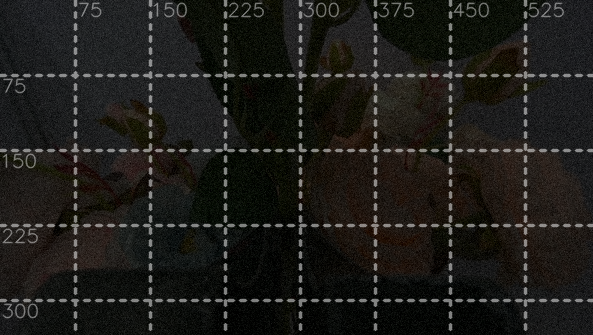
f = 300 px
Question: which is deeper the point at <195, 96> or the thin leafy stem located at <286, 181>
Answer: point at <195, 96>

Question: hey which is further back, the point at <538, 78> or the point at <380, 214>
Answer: point at <538, 78>

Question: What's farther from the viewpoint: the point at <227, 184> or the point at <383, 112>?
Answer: point at <383, 112>

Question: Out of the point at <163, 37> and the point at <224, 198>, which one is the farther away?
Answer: point at <163, 37>

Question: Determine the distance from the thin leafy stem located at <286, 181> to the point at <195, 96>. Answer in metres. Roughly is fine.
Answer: 0.38

